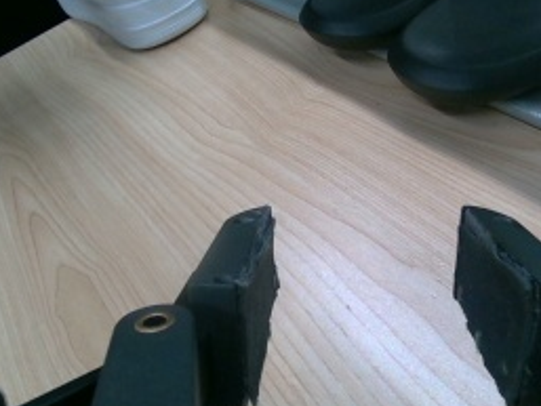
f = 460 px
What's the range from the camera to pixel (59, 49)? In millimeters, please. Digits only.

465

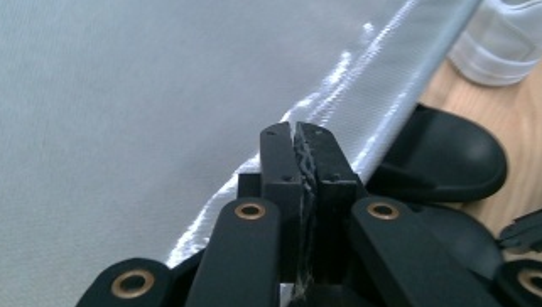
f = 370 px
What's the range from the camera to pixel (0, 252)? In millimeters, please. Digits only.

118

